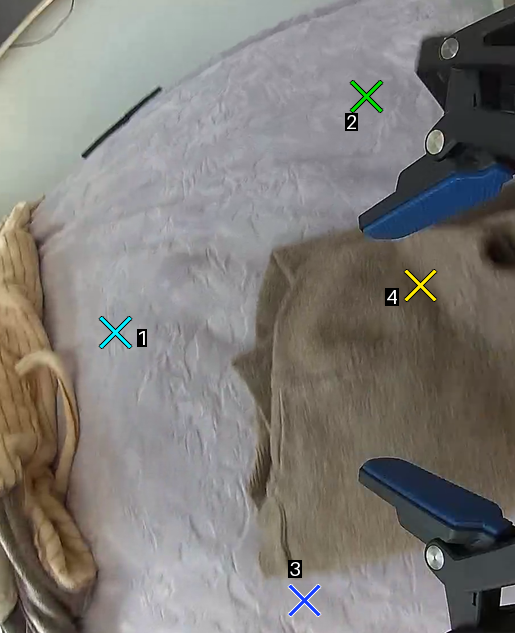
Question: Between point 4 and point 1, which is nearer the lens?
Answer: Point 4

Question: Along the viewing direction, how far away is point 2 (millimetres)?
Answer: 320 millimeters

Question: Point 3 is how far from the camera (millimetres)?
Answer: 216 millimeters

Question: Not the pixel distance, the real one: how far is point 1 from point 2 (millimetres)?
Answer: 392 millimeters

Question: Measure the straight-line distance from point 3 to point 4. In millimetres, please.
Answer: 261 millimeters

